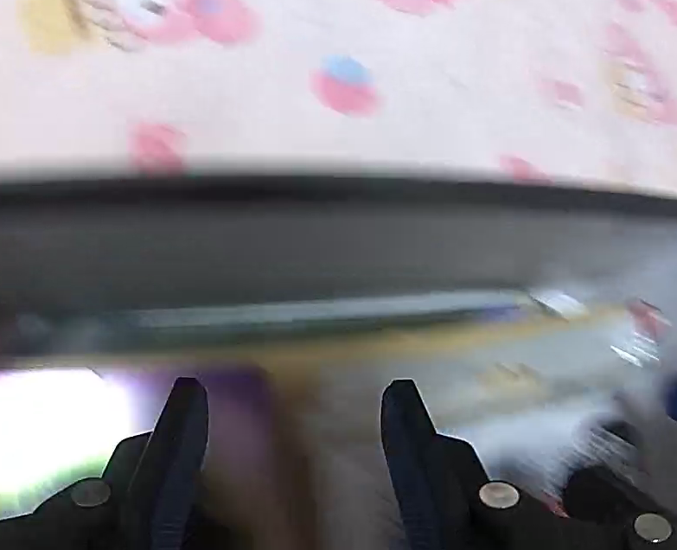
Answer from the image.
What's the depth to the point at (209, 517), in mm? 145 mm from the camera.
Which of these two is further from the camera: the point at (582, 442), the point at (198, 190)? That's the point at (582, 442).
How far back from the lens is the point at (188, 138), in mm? Looks like 206 mm.
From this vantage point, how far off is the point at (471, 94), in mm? About 267 mm from the camera.
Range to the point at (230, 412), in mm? It's 160 mm away.
